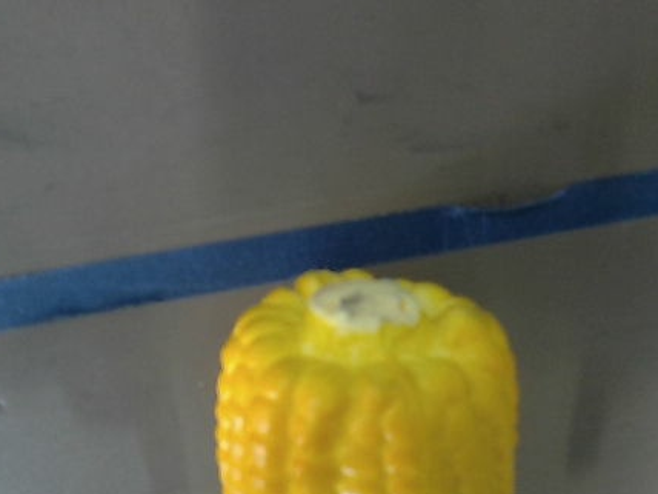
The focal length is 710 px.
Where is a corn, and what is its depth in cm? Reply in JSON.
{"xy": [366, 410], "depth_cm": 10.1}
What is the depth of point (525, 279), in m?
0.145
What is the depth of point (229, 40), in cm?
11.4
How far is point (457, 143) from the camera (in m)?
0.129
